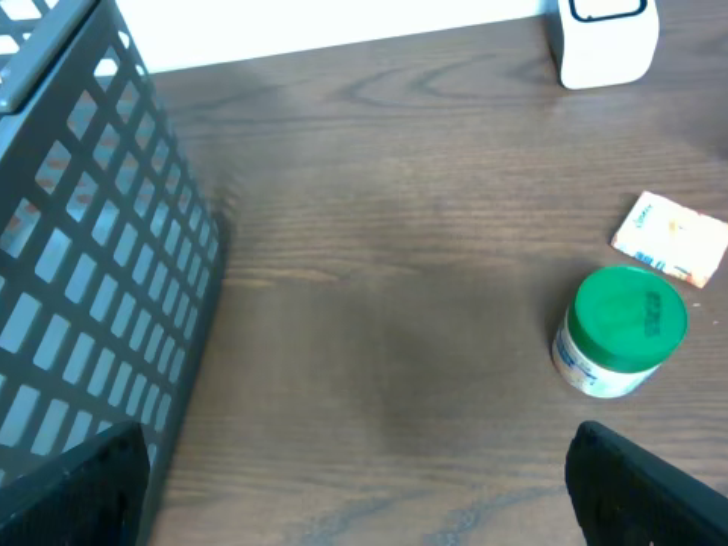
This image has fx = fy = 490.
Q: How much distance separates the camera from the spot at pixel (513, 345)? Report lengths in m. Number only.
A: 0.397
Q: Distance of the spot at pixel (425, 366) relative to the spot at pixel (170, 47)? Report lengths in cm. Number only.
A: 53.2
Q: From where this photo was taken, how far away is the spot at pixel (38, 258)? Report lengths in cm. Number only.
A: 22.6
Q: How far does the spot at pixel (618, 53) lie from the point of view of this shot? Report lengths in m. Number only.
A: 0.486
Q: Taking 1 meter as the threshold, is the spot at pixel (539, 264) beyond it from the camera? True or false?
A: False.
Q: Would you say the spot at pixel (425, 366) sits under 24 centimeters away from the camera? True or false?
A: False.
